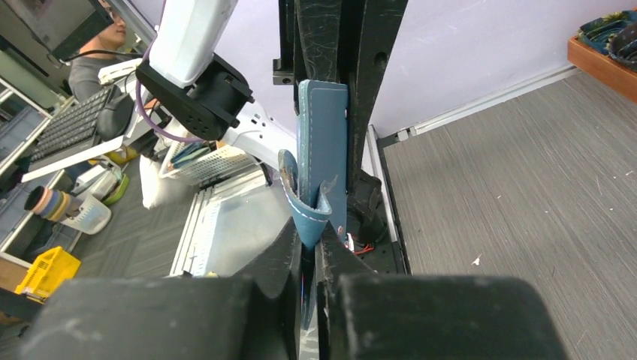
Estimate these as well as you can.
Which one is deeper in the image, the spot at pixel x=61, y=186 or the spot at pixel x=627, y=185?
the spot at pixel x=61, y=186
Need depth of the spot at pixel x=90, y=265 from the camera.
about 2.80 meters
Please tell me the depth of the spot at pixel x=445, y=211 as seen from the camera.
about 0.56 meters
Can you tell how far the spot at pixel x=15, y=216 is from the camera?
about 2.93 meters
